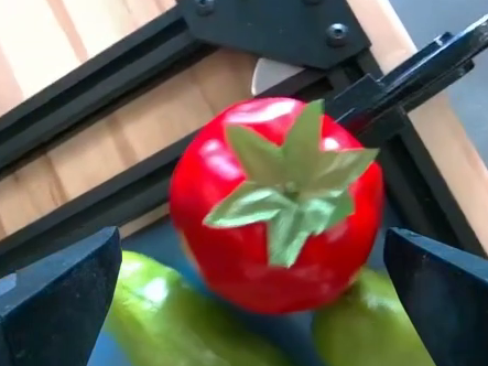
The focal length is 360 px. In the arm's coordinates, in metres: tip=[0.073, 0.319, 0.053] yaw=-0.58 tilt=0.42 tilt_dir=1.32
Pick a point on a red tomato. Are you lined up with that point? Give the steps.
Red tomato: pixel (271, 289)
Going straight down, the gripper lands at: (255, 243)
Offset right in the image ~ 0.005 m
Offset up in the image ~ -0.012 m
Image right, in the arm's axes = (cos(yaw), sin(yaw)) = (cos(-0.58), sin(-0.58)) = (0.836, -0.548)
Image up, in the arm's axes = (-sin(yaw), cos(yaw)) = (0.548, 0.836)
Move = offset right * image right + offset up * image up = 0.005 * (0.836, -0.548) + (-0.012) * (0.548, 0.836) = (-0.002, -0.013) m
Target = tip + move = (0.073, 0.319) + (-0.002, -0.013) = (0.071, 0.306) m
Length of the move = sqrt((-0.002)**2 + (-0.013)**2) = 0.013 m
Lined up (within 0.02 m)? 0.013 < 0.02, so yes
